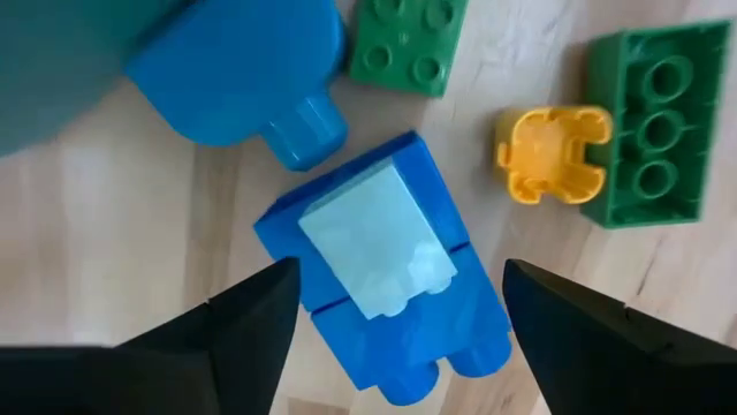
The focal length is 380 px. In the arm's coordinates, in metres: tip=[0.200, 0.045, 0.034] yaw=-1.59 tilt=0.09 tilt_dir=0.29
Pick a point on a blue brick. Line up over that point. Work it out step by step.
Blue brick: at (386, 271)
Spot straight below the gripper: (403, 262)
Gap right in the image ≈ -0.005 m
Gap up in the image ≈ -0.002 m
Image right, in the arm's axes = (cos(yaw), sin(yaw)) = (cos(-1.59), sin(-1.59)) = (-0.019, -1.000)
Image up, in the arm's axes = (-sin(yaw), cos(yaw)) = (1.000, -0.019)
Move = gap right · image right + gap up · image up = -0.005 · (-0.019, -1.000) + (-0.002) · (1.000, -0.019) = (-0.002, 0.005) m
New position = tip + move = (0.200, 0.045) + (-0.002, 0.005) = (0.198, 0.050) m
Distance to move = √((-0.002)² + 0.005²) = 0.005 m
Lined up before the move (within 0.02 m)? 0.005 < 0.02, so yes
